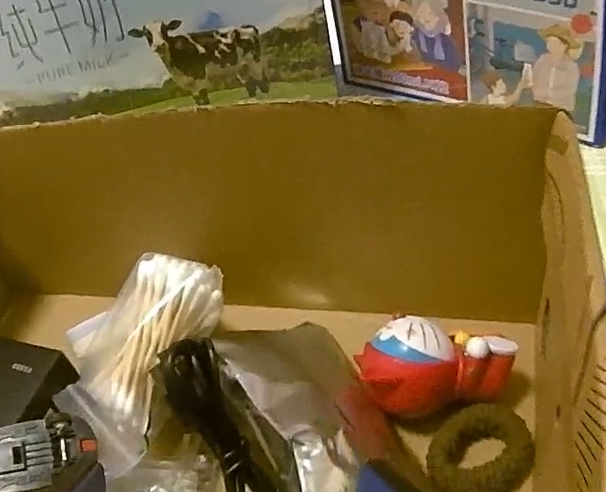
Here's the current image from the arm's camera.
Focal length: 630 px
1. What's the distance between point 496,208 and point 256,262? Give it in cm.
It's about 12.7 cm.
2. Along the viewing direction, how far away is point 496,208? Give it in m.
Somewhere near 0.277 m.
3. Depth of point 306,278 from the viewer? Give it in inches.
13.2 in from the camera.
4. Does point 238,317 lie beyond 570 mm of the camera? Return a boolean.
False
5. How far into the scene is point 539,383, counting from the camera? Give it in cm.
Approximately 28.1 cm.
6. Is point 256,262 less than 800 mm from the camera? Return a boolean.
True
